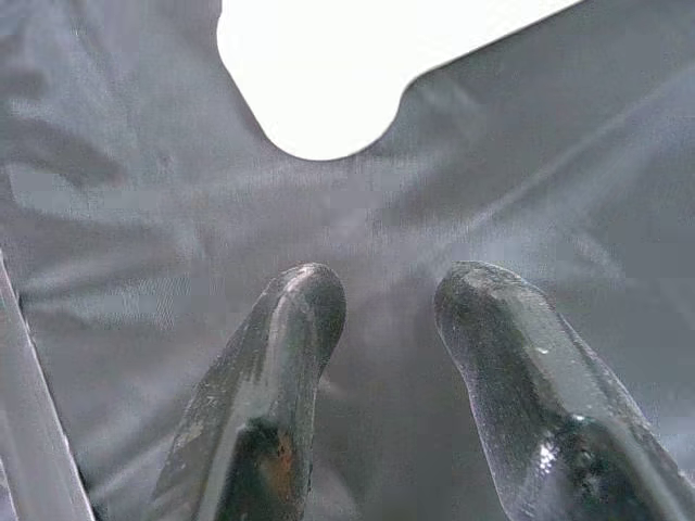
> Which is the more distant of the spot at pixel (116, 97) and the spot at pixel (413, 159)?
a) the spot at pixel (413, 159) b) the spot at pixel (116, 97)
b)
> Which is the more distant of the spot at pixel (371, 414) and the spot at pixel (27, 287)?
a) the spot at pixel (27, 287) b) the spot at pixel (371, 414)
a)
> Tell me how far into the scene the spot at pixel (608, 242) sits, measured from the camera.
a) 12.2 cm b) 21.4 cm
a)
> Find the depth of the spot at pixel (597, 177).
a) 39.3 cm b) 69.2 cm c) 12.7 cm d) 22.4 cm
c)
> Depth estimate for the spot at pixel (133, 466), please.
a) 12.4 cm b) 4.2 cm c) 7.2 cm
a)
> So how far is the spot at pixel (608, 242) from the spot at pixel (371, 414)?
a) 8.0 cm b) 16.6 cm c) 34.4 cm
a)
